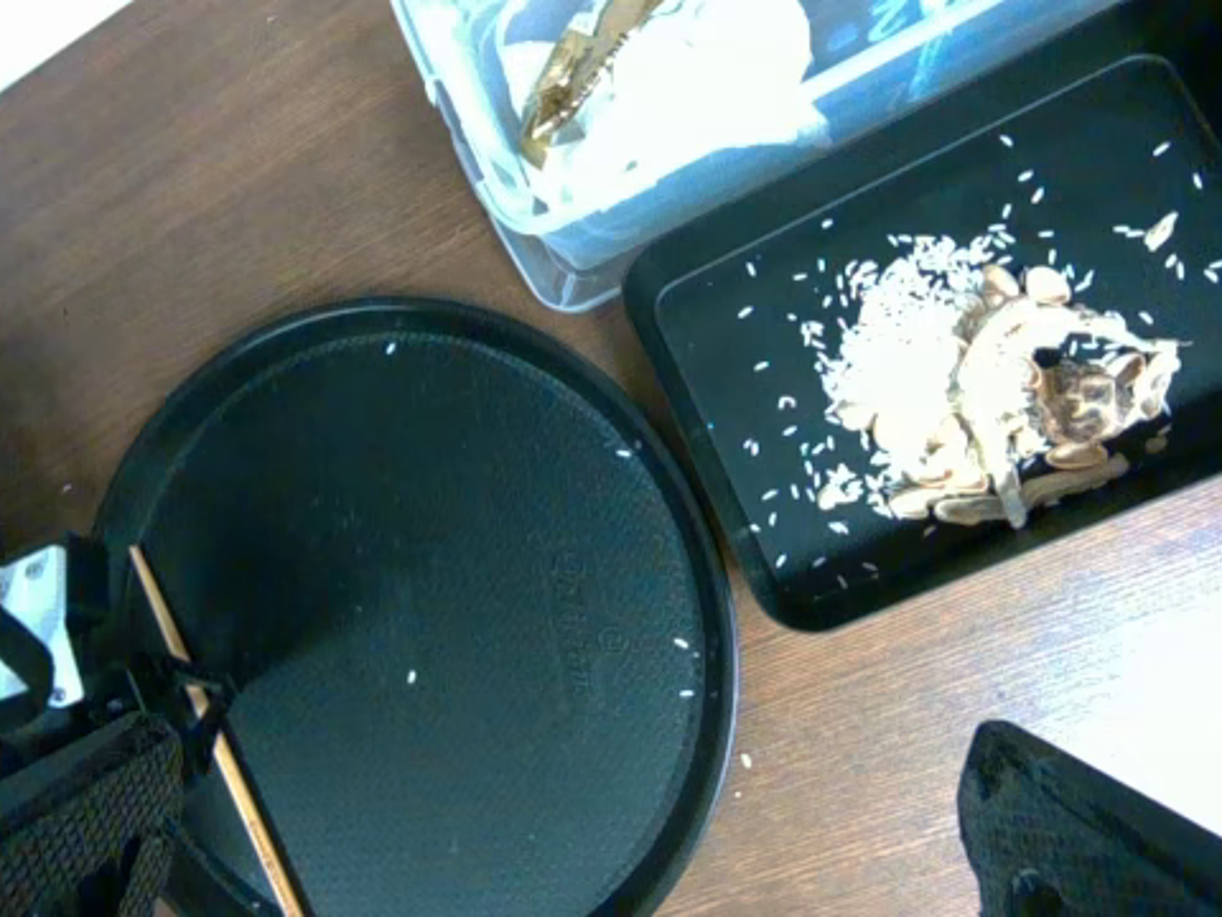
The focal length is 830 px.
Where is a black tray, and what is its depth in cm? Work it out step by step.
Pixel: (1164, 75)
Edge pixels: (935, 101), (1110, 514)
Apparent size = √((1110 − 935)² + (514 − 101)²) = 449 px
Real size ≈ 19.7 cm
Depth = focal length × real size ÷ apparent size = 830 × 19.7 ÷ 449 = 36.4 cm
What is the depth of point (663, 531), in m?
0.401
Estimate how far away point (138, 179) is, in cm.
49.5
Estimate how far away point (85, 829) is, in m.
0.078
